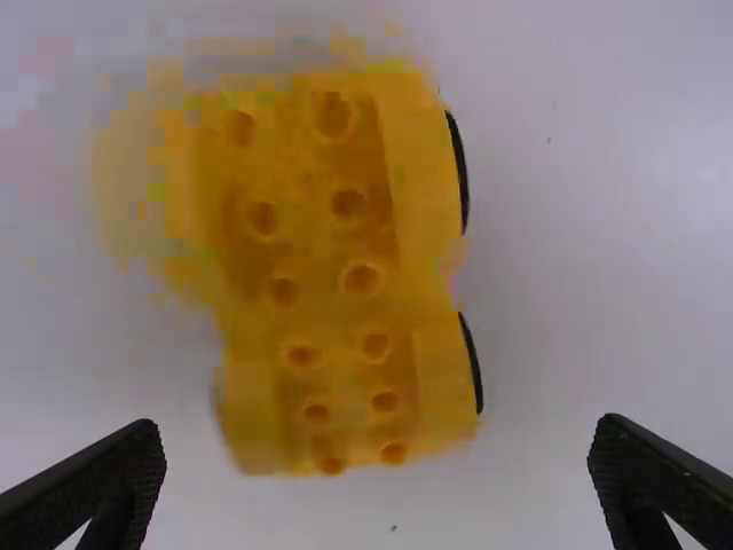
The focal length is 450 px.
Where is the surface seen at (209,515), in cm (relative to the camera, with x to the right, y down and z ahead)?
(-5.4, 7.6, 14.4)

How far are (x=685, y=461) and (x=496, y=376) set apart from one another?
0.06 meters

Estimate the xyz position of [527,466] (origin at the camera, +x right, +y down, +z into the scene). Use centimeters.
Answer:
(5.0, 6.2, 14.7)

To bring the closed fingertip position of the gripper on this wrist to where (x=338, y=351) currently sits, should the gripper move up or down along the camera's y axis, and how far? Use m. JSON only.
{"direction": "up", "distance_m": 0.019}

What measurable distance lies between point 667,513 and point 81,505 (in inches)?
3.68

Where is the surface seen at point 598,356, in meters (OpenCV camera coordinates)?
(0.065, 0.023, 0.129)

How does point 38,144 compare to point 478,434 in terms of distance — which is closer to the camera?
point 38,144

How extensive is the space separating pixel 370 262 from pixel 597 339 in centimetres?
7.8

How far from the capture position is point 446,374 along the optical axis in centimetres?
9.8

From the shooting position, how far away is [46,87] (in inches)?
3.49

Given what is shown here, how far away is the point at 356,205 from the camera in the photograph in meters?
0.08

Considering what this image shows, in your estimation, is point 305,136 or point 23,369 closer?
point 305,136

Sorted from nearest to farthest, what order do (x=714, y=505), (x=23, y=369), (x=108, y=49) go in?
1. (x=714, y=505)
2. (x=108, y=49)
3. (x=23, y=369)

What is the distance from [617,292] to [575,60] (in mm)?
61

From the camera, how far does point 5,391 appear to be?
4.64 inches

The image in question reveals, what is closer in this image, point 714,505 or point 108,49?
point 714,505

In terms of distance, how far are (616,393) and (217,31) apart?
0.469 feet

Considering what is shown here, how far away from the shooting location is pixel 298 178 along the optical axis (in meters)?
0.08

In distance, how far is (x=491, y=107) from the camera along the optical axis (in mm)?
97

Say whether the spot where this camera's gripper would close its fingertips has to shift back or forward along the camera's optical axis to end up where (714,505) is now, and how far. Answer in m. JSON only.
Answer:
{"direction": "back", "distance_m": 0.033}

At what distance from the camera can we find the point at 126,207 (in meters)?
0.10

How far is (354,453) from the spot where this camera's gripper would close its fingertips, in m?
0.01

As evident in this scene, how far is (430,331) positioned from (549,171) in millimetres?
48

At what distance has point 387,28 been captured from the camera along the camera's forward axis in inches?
3.51

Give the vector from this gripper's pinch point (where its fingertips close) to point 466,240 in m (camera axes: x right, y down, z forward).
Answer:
(0.022, -0.044, 0.016)

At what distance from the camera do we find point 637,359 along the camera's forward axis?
0.13 meters

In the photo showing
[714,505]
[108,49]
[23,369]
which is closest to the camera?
[714,505]
